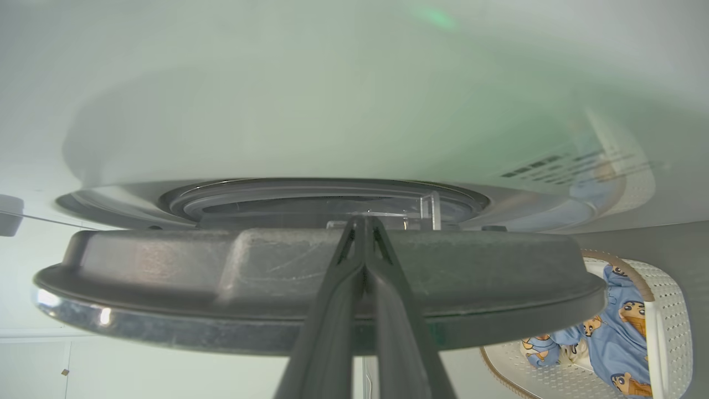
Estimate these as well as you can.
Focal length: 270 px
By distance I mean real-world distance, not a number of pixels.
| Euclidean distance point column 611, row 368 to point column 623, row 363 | 16 mm |
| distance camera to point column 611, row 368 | 326 mm |
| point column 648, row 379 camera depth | 294 mm |
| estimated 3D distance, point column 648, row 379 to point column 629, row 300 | 93 mm |
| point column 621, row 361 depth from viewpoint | 318 mm |
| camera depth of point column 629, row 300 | 326 mm |
